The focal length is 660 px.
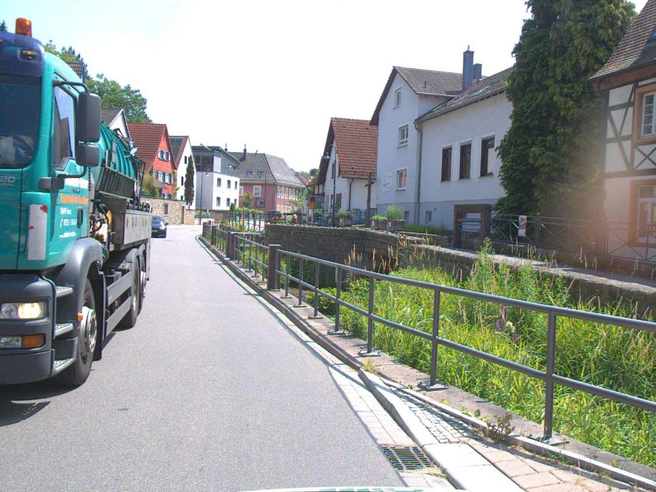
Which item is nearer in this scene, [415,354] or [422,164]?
[415,354]

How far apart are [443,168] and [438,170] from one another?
432 millimetres

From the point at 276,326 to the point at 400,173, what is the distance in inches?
1327

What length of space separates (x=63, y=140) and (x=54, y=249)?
868 millimetres

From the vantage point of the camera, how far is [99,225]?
775 centimetres

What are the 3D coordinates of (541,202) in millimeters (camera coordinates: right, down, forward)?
(7912, -1528, 24384)

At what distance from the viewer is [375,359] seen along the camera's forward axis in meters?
7.67

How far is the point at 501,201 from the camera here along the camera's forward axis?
27.1 metres

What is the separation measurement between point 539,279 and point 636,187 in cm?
1129

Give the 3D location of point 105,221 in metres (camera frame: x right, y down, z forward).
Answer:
(-2.68, -0.29, 7.99)

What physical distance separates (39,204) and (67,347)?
4.05 ft

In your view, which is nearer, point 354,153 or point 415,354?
point 415,354

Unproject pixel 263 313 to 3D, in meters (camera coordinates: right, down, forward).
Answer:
(-1.24, 1.24, 12.88)

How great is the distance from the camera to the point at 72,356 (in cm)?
620

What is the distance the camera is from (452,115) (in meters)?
35.5

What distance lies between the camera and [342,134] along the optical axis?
2252 inches

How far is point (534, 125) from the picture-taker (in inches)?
994

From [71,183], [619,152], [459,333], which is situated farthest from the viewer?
[619,152]

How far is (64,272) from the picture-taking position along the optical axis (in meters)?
6.23

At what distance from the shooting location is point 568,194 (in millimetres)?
23568

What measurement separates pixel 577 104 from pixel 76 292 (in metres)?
21.6

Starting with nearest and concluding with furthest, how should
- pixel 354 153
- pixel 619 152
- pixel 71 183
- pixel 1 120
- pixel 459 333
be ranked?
pixel 71 183, pixel 1 120, pixel 459 333, pixel 619 152, pixel 354 153

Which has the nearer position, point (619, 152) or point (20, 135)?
point (20, 135)
